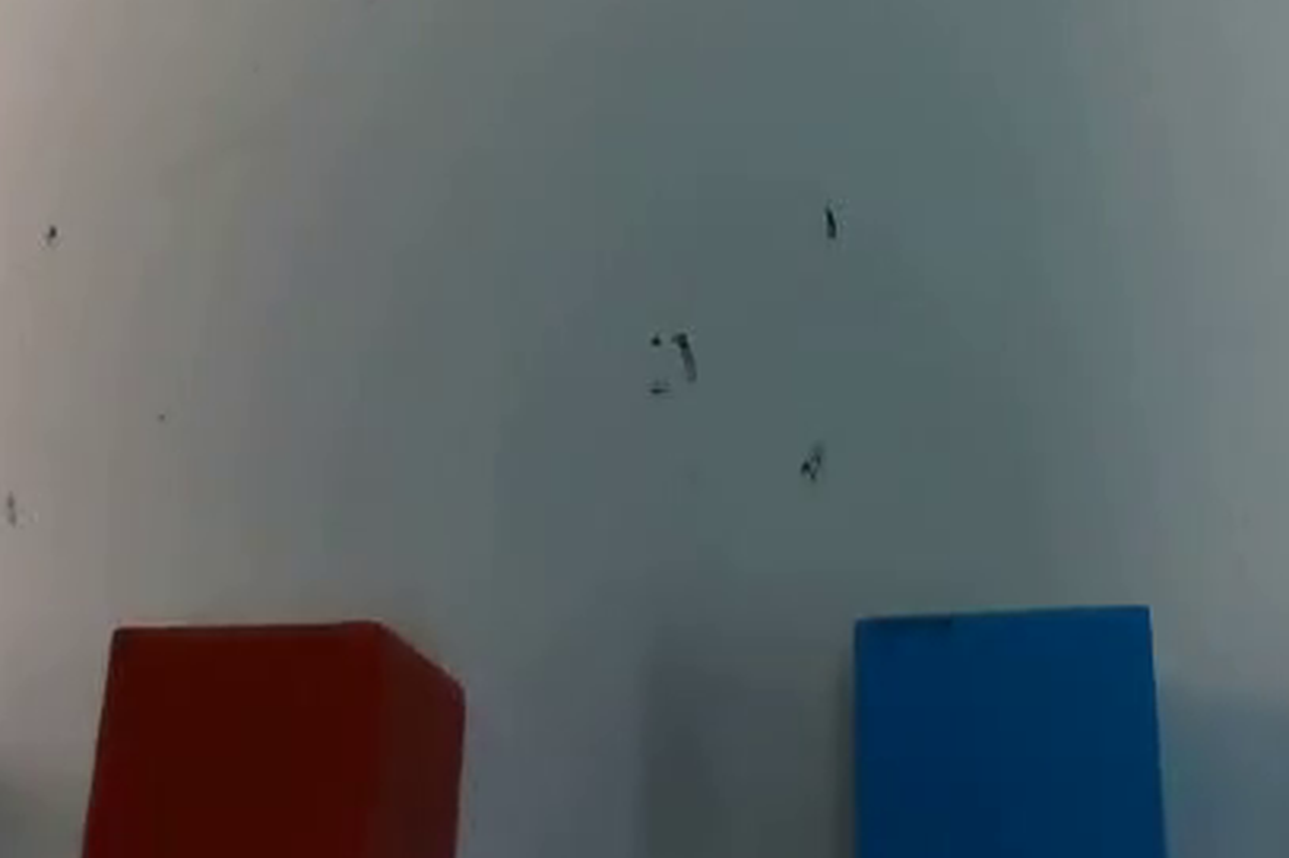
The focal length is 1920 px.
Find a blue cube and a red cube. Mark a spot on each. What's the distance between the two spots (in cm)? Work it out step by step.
Blue cube: pixel (1005, 767), depth ≈ 31.8 cm
Red cube: pixel (280, 774), depth ≈ 33.4 cm
Offset in the image plane ≈ 12.3 cm
Depth offset = 33.4 - 31.8 = 1.6 cm
Distance = sqrt(offset in the image plane^2 + depth offset^2) = sqrt(12.3^2 + 1.6^2) = 12.4 cm
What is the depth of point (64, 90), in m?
0.456
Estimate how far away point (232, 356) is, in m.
0.424
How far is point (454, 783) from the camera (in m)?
0.380
